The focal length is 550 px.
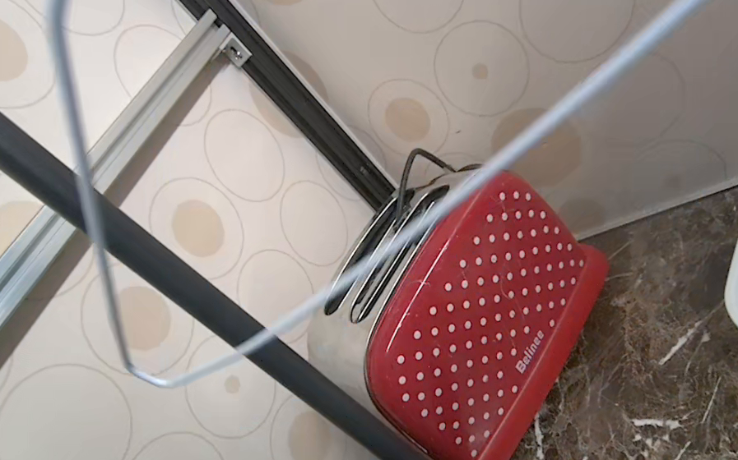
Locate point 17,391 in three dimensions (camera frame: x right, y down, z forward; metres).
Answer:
(-0.285, 0.125, 0.448)

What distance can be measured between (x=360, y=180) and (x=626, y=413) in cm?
44.0

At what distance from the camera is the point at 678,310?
0.486 m

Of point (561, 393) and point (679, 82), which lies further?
point (679, 82)

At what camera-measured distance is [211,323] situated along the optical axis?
1.085 ft

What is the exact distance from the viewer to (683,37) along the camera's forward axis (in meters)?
0.535

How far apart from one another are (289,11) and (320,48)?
0.164ft

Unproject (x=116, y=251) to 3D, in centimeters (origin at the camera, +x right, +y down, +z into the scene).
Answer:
(-13.7, 1.3, 30.8)

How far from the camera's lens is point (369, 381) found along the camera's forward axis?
450mm

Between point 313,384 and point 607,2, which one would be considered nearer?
point 313,384

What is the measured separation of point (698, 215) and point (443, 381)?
30.5 centimetres

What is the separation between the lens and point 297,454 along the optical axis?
0.595 m

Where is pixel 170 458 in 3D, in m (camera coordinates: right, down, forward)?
(-0.188, 0.205, 0.508)

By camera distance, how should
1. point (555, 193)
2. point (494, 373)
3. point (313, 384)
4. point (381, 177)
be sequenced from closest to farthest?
point (313, 384) → point (494, 373) → point (555, 193) → point (381, 177)

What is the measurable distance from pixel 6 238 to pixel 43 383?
11.8 cm

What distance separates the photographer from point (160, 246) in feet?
1.046

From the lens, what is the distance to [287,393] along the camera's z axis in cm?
61.1

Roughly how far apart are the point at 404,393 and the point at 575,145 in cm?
36.1

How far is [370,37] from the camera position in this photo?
65.5 cm

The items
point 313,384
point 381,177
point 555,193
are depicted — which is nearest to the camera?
point 313,384

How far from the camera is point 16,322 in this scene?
1.523 ft

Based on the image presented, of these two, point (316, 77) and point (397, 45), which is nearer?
point (397, 45)

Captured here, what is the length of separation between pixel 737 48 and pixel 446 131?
0.999 feet
